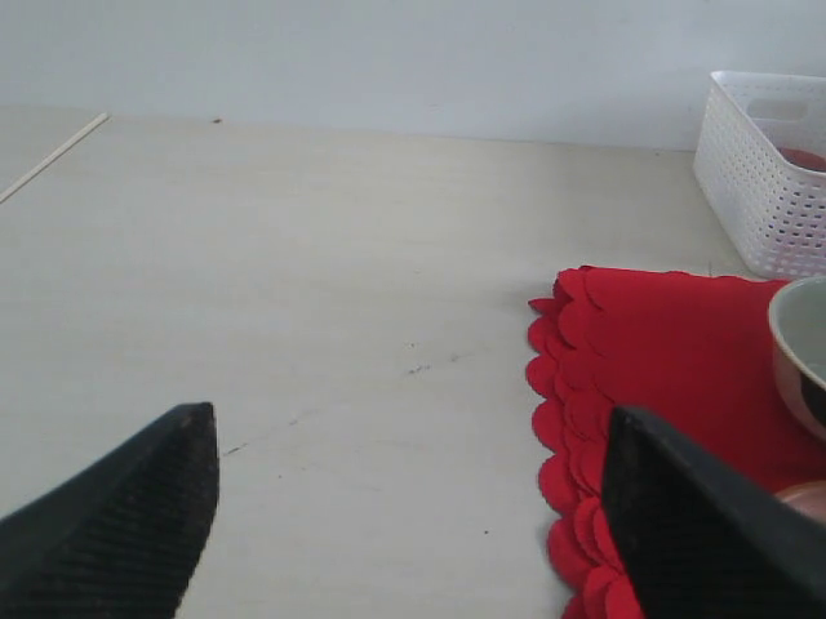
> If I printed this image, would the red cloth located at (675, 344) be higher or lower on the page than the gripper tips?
Higher
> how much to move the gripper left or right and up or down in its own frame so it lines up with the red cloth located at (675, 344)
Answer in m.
Right: 0.143 m, down: 0.084 m
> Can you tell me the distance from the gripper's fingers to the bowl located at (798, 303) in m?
0.285 m
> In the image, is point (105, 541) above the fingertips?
No
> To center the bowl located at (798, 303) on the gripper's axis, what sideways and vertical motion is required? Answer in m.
Right: 0.195 m, down: 0.053 m
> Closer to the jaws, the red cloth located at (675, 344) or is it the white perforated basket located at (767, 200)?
The red cloth
